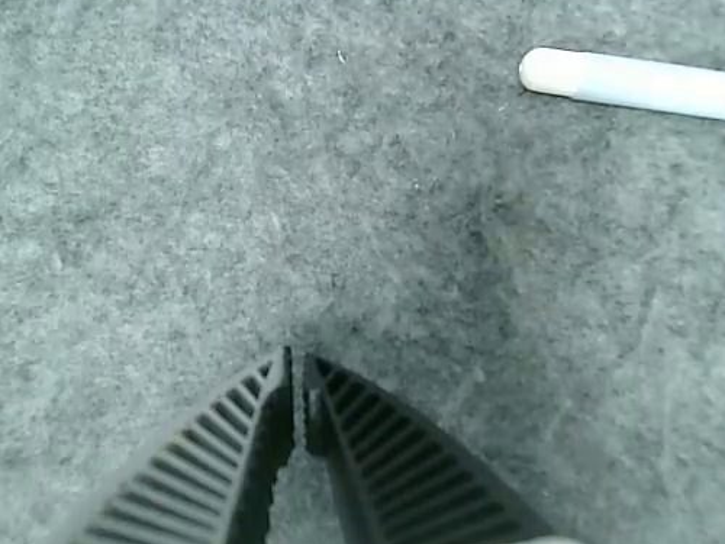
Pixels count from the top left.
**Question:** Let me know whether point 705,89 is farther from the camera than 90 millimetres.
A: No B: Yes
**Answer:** B: Yes

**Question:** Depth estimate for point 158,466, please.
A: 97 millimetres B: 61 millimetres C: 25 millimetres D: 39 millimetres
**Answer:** A: 97 millimetres

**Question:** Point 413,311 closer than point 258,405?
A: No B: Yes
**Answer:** A: No

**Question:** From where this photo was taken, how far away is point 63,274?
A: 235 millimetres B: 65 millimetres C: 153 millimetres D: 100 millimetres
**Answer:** C: 153 millimetres

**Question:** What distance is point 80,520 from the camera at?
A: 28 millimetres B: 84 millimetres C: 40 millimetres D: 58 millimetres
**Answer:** B: 84 millimetres

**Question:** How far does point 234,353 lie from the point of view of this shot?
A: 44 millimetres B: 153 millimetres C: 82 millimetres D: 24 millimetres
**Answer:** B: 153 millimetres

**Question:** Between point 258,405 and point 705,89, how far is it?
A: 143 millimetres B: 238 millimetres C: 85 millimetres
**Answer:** A: 143 millimetres

